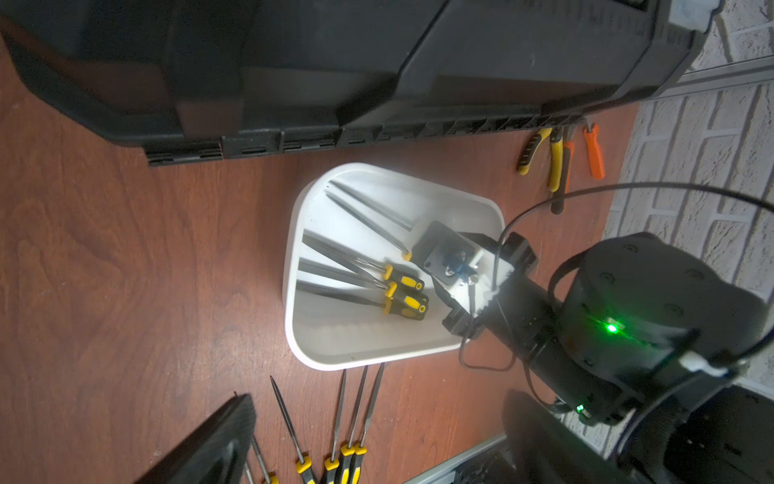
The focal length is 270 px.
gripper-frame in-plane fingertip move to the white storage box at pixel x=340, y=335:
4.1 centimeters left, 10.7 centimeters down
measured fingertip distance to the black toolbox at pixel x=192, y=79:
10.7 centimeters
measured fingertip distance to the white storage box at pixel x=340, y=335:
18.3 centimeters
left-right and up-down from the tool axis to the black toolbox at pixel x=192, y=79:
4.9 centimeters left, 9.3 centimeters up
